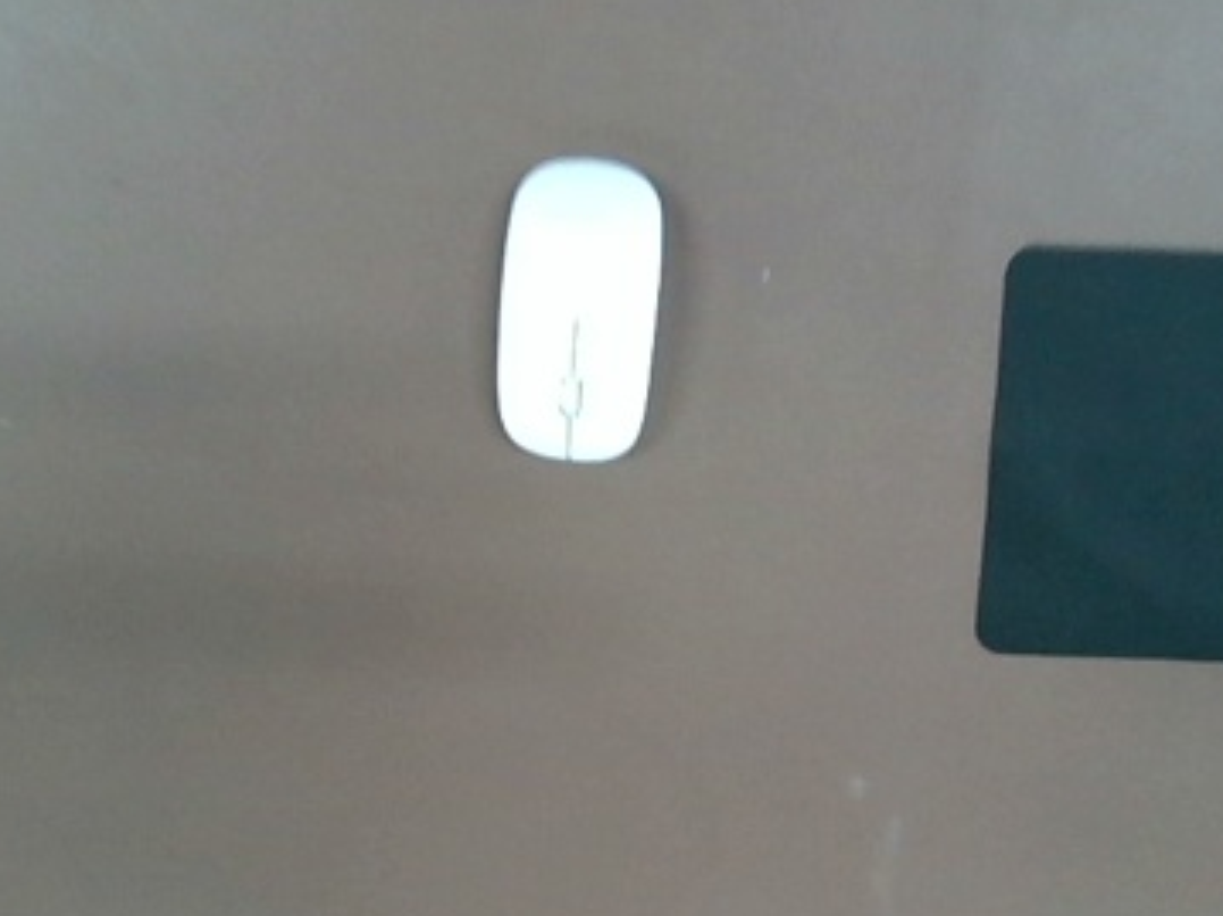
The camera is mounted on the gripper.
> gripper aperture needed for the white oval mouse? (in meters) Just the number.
0.058
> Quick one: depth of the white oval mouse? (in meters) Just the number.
0.490
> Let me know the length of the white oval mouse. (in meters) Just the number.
0.114
